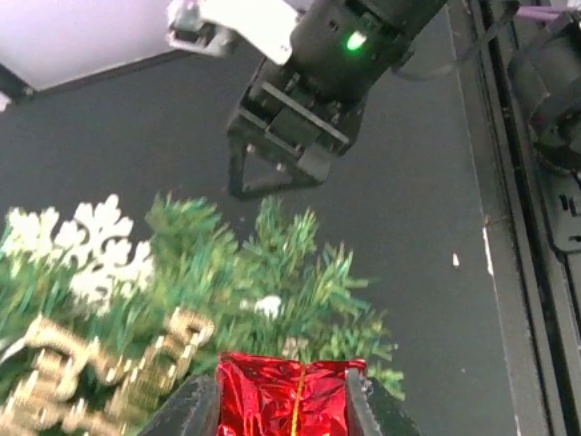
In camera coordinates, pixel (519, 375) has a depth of 439 millimeters.
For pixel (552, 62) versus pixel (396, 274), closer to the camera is pixel (552, 62).
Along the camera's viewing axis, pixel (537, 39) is 390 millimeters out.
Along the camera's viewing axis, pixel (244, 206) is 591 millimeters out.
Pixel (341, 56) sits 278 millimeters from the camera.
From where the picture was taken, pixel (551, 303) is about 449 millimeters away.
